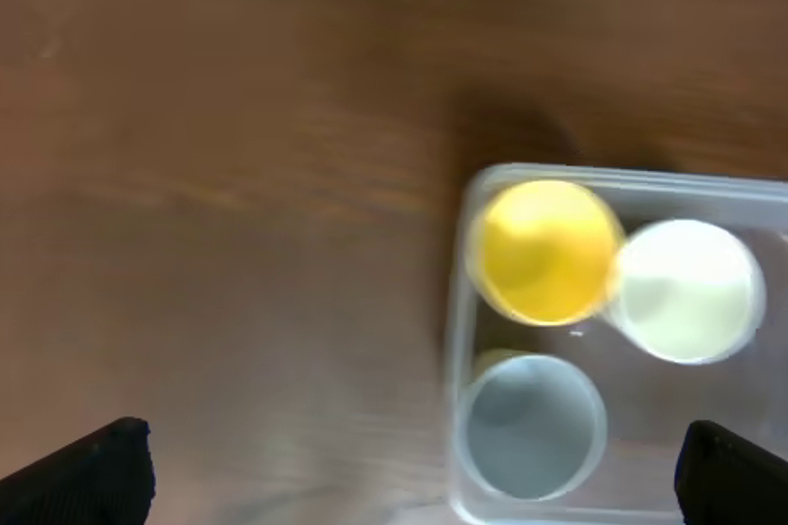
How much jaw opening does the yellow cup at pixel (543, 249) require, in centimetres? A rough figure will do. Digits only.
8
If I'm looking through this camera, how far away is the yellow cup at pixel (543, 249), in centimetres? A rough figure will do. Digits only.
30
